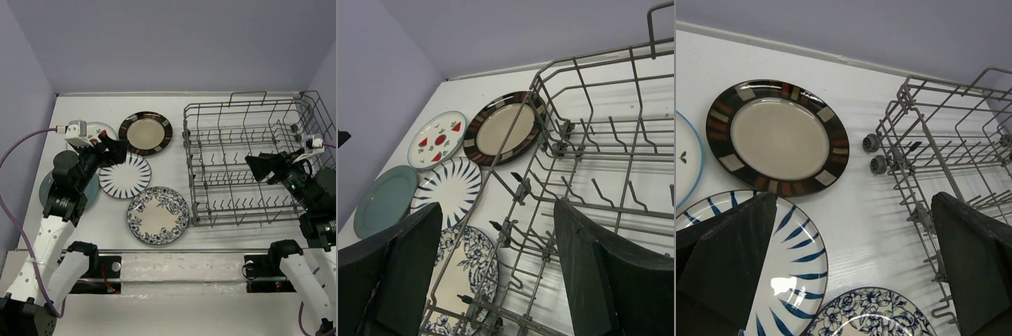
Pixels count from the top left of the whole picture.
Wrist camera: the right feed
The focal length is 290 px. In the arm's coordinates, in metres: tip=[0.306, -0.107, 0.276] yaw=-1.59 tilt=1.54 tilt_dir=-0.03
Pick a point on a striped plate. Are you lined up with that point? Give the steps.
Striped plate: pixel (794, 256)
Where the gripper would land if it went straight down: (760, 296)
Gap right in the picture ≈ 0.032 m
Gap up in the picture ≈ 0.054 m
Picture right, in the arm's axes = (cos(yaw), sin(yaw)) = (cos(-1.59), sin(-1.59)) = (-0.019, -1.000)
Picture up, in the arm's axes = (-sin(yaw), cos(yaw)) = (1.000, -0.019)
Move = gap right × picture right + gap up × picture up = 0.032 × (-0.019, -1.000) + 0.054 × (1.000, -0.019) = (0.053, -0.033) m
New position = tip + move = (0.306, -0.107) + (0.053, -0.033) = (0.359, -0.140) m
Length of the move = √(0.053² + (-0.033)²) = 0.062 m
Lined up (within 0.02 m)? 0.062 ≥ 0.02, so no
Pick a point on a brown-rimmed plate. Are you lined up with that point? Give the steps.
Brown-rimmed plate: pixel (779, 137)
Where the gripper would land if it went straight down: (760, 296)
Gap right in the picture ≈ -0.022 m, ignoring height (the point only appears right of the landing spot because of the viewpoint)
Gap up in the picture ≈ 0.242 m
Picture right, in the arm's axes = (cos(yaw), sin(yaw)) = (cos(-1.59), sin(-1.59)) = (-0.019, -1.000)
Picture up, in the arm's axes = (-sin(yaw), cos(yaw)) = (1.000, -0.019)
Move = gap right × picture right + gap up × picture up = -0.022 × (-0.019, -1.000) + 0.242 × (1.000, -0.019) = (0.242, 0.017) m
New position = tip + move = (0.306, -0.107) + (0.242, 0.017) = (0.548, -0.090) m
Length of the move = √(0.242² + 0.017²) = 0.243 m
Lined up (within 0.02 m)? 0.243 ≥ 0.02, so no
